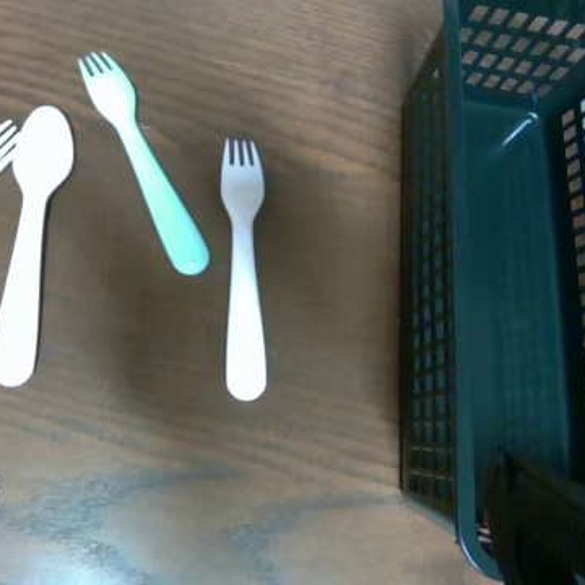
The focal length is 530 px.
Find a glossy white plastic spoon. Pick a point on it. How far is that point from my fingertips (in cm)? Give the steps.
Where the fingertips would meet: at (226, 479), depth ≈ 9.5 cm
Glossy white plastic spoon: at (44, 153), depth ≈ 30.9 cm
Ahead = object depth - fingertip depth = 30.9 - 9.5 = 21.4 cm
Right of the fingertips ≈ -10.9 cm
Down from the fingertips ≈ -11.6 cm
Total distance = √(ahead² + right² + down²) = √(21.4² + (-10.9)² + (-11.6)²) = 26.7 cm
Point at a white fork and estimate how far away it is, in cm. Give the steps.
Location: (239, 169)
Opposite edges: (242, 142), (244, 400)
Span in pixels = √((244 - 242)² + (400 - 142)²) = 258 px
True span ≈ 15.8 cm
Distance from the camera = focal length · true span / span in pixels = 530 · 15.8 / 258 = 32.5 cm
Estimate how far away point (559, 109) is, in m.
0.34
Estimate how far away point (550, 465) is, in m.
0.30
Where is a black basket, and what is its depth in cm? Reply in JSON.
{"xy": [564, 366], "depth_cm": 31.4}
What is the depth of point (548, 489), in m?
0.08
